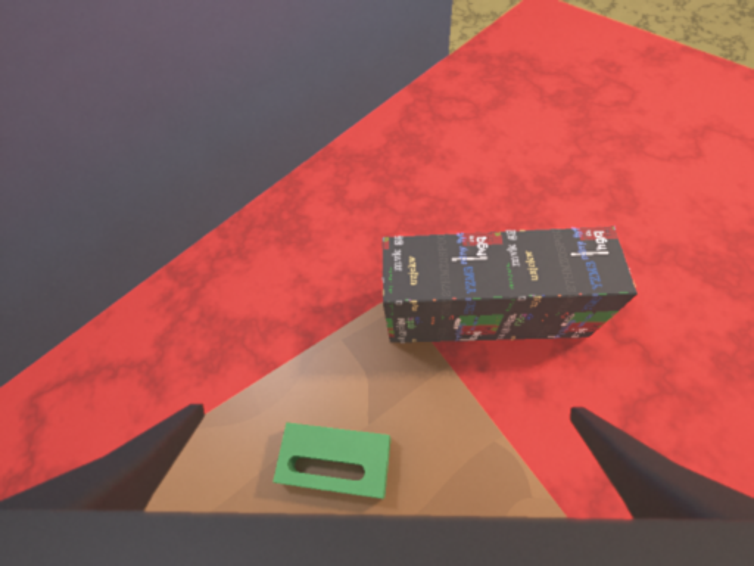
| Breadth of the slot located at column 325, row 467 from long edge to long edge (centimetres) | 1.0 centimeters |
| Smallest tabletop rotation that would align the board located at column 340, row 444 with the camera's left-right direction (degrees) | 7 degrees |
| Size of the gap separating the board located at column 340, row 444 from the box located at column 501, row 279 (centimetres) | 6.9 centimeters |
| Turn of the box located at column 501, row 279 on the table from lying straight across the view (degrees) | 0 degrees |
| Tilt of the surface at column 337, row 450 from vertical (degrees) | 90 degrees |
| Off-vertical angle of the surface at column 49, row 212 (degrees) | 0 degrees |
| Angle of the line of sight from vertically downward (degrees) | 29 degrees |
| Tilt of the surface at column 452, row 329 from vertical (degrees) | 0 degrees |
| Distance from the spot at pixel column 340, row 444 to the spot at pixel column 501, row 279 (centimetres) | 14.8 centimeters |
